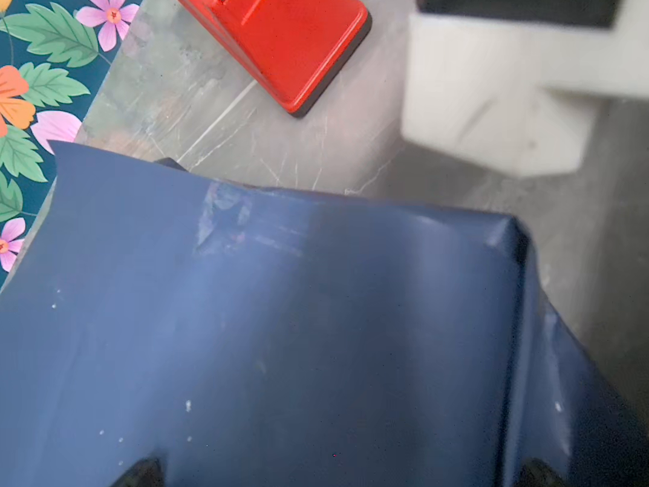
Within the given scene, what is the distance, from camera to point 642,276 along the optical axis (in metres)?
0.113

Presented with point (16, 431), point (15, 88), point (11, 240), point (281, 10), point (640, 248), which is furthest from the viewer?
point (11, 240)

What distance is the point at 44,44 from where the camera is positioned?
15.81 inches

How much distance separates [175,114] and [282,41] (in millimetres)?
145

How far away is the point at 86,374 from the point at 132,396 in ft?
0.088

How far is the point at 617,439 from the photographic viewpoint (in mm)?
102

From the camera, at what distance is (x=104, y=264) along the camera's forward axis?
0.523ft

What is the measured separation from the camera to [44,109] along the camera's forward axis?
1.370 ft

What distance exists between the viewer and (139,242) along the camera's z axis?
15.3 centimetres

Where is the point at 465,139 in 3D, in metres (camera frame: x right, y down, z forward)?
(0.024, -0.016, 0.067)

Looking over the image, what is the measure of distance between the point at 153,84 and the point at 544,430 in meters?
0.350

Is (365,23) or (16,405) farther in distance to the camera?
(365,23)

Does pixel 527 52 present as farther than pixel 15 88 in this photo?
No

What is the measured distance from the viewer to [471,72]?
0.204 feet

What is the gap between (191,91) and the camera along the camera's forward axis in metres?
0.301

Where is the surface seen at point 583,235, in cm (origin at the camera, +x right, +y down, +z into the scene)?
(8.3, -0.2, 12.6)

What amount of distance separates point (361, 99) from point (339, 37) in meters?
0.031
